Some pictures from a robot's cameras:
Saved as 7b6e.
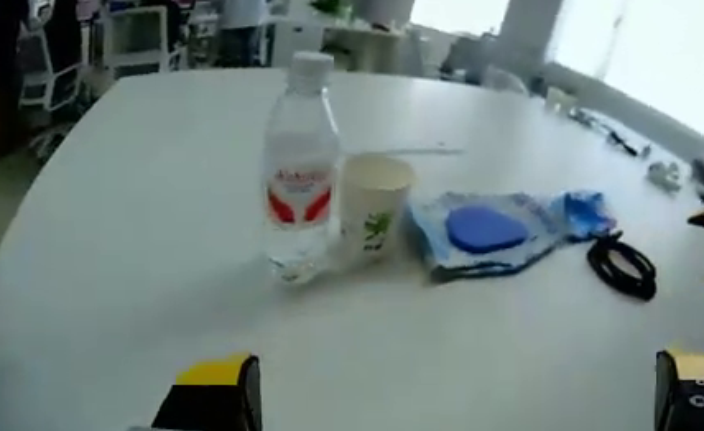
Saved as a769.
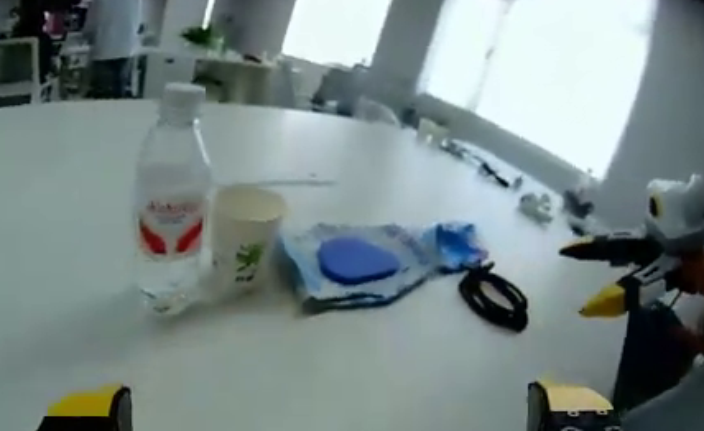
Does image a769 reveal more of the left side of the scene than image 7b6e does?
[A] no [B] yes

[A] no

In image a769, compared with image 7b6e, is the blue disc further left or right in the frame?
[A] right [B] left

[B] left

